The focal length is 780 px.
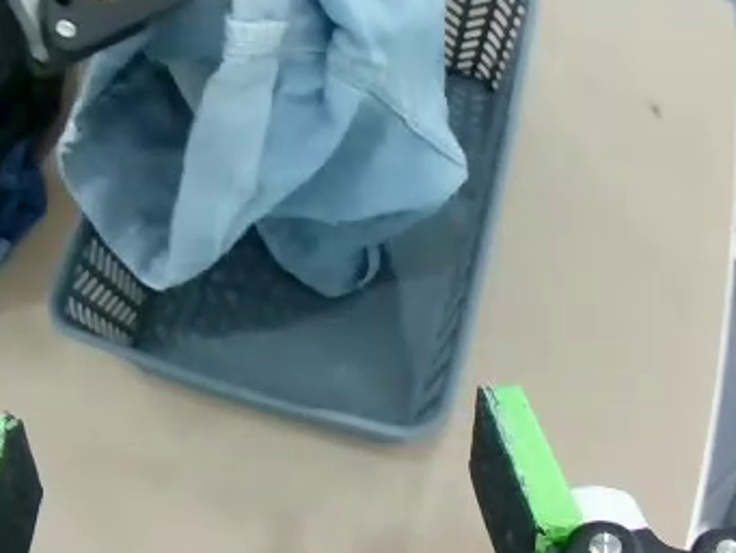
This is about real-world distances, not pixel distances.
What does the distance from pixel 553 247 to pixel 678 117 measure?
15.8 centimetres

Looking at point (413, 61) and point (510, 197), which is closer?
point (413, 61)

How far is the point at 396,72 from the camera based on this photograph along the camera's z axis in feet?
1.017

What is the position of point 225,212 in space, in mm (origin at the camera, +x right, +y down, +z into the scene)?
(-56, -25, 304)

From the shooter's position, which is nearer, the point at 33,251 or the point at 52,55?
the point at 52,55

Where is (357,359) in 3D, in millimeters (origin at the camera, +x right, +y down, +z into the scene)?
(-7, 55, 519)

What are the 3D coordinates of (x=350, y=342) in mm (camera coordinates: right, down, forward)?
(-11, 44, 523)

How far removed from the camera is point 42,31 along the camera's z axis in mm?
211

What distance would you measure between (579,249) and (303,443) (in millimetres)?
234

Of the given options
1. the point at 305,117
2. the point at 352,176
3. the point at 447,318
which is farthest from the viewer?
the point at 447,318

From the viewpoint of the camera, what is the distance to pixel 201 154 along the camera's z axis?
0.290 m

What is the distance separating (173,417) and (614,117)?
392 millimetres

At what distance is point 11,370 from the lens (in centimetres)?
51.5

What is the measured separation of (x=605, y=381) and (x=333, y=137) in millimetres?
304

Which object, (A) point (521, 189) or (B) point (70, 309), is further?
(A) point (521, 189)

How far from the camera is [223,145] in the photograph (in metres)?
0.287

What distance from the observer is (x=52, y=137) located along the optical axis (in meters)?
0.575

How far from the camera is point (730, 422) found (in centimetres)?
139.7

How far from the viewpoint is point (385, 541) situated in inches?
19.08

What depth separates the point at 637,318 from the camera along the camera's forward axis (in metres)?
0.531

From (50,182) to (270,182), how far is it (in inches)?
12.88

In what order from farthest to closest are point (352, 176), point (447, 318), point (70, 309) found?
point (447, 318) → point (70, 309) → point (352, 176)

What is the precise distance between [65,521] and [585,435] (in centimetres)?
35.1
